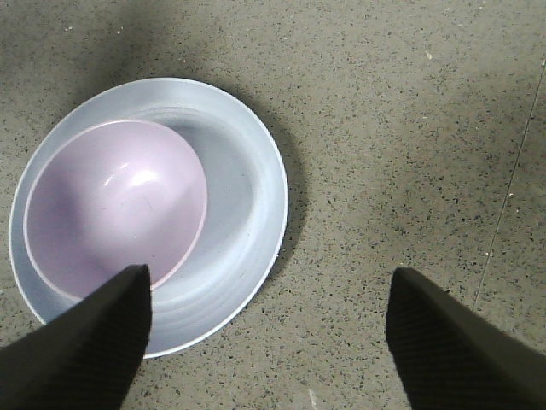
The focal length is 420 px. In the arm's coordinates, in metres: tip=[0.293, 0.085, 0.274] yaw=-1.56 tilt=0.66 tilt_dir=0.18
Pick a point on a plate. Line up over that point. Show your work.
Plate: at (228, 265)
Going straight down, the gripper lands at: (304, 305)
Offset right in the image: about -0.059 m
Offset up in the image: about 0.029 m
Image right, in the arm's axes = (cos(yaw), sin(yaw)) = (cos(-1.56), sin(-1.56)) = (0.011, -1.000)
Image up, in the arm's axes = (-sin(yaw), cos(yaw)) = (1.000, 0.011)
Move = offset right * image right + offset up * image up = -0.059 * (0.011, -1.000) + 0.029 * (1.000, 0.011) = (0.028, 0.059) m
Target = tip + move = (0.293, 0.085) + (0.028, 0.059) = (0.321, 0.144) m
Length of the move = sqrt(0.028^2 + 0.059^2) = 0.065 m
Lined up before the move (within 0.02 m)? 0.065 >= 0.02, so no
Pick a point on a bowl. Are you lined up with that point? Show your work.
Bowl: at (116, 201)
Going straight down, the gripper lands at: (304, 305)
Offset right in the image: about -0.155 m
Offset up in the image: about 0.081 m
Image right, in the arm's axes = (cos(yaw), sin(yaw)) = (cos(-1.56), sin(-1.56)) = (0.011, -1.000)
Image up, in the arm's axes = (-sin(yaw), cos(yaw)) = (1.000, 0.011)
Move = offset right * image right + offset up * image up = -0.155 * (0.011, -1.000) + 0.081 * (1.000, 0.011) = (0.079, 0.156) m
Target = tip + move = (0.293, 0.085) + (0.079, 0.156) = (0.372, 0.241) m
Length of the move = sqrt(0.079^2 + 0.156^2) = 0.175 m
Lined up (within 0.02 m)? 0.175 >= 0.02, so no
